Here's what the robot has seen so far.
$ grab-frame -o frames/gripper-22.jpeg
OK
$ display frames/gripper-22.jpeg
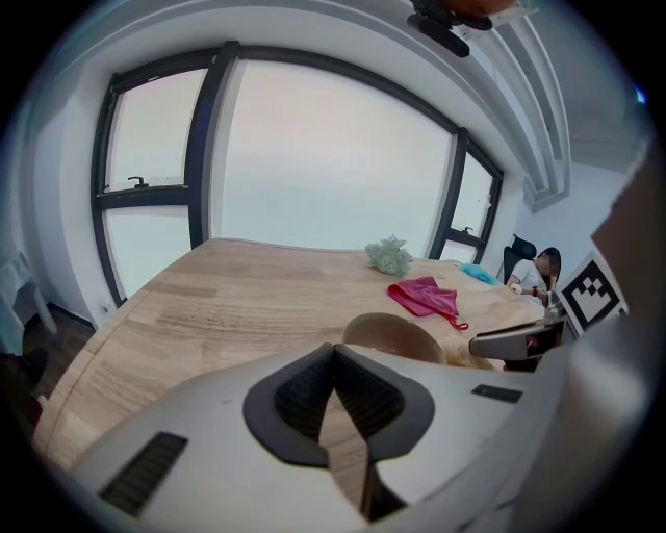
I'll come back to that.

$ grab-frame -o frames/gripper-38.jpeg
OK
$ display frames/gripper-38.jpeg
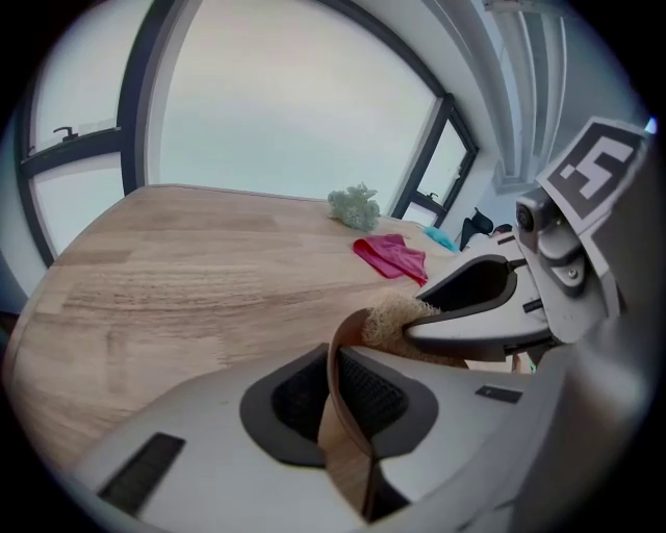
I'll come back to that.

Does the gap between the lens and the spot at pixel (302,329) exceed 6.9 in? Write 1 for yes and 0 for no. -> 0
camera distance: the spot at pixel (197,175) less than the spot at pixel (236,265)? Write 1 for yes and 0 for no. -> 0
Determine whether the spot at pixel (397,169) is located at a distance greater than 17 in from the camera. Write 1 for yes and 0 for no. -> 1
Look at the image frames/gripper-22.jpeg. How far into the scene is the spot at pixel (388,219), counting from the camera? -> roughly 39.7 in
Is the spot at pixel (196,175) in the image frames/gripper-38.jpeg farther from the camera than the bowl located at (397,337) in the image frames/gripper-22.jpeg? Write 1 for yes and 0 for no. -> 1
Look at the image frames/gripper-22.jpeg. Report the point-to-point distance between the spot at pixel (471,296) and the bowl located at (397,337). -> roughly 17.0 in
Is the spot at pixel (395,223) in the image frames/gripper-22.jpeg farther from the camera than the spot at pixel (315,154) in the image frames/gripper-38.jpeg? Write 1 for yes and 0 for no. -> 1
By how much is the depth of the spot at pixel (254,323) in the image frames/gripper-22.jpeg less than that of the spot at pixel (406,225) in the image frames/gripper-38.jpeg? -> 19.6 in
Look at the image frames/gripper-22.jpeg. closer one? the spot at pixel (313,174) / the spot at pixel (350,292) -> the spot at pixel (350,292)
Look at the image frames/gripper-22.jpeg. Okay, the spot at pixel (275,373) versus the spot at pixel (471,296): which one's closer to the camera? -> the spot at pixel (275,373)
